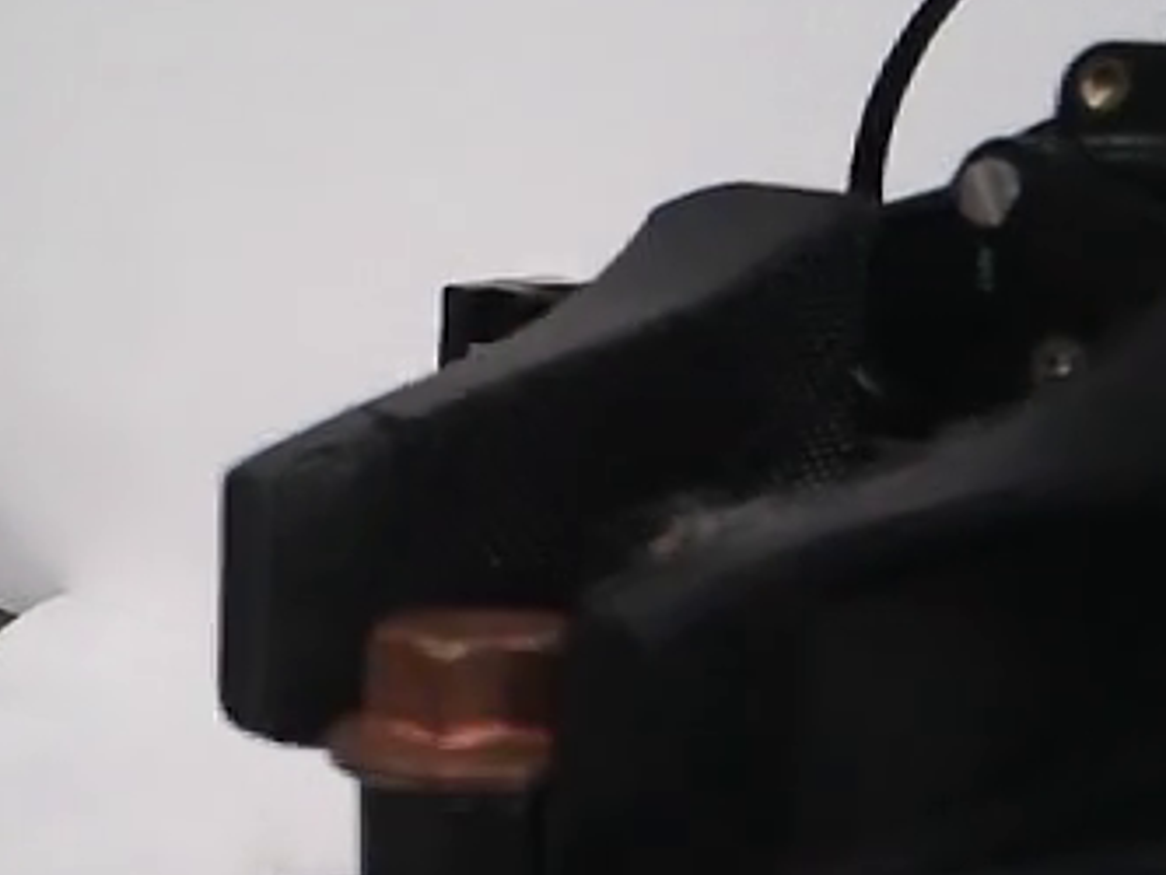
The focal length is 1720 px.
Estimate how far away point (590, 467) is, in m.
0.133
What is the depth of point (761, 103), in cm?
68.6
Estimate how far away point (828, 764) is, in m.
0.107
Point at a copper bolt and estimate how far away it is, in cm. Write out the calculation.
Position in the image: (460, 684)
Opposite edges: (366, 691), (555, 705)
Size in the image = sqrt((555 - 366)**2 + (705 - 691)**2) = 190 px
True size ~ 1.2 cm
Depth = focal length * true size / size in the image = 1720 * 1.2 / 190 = 10.9 cm
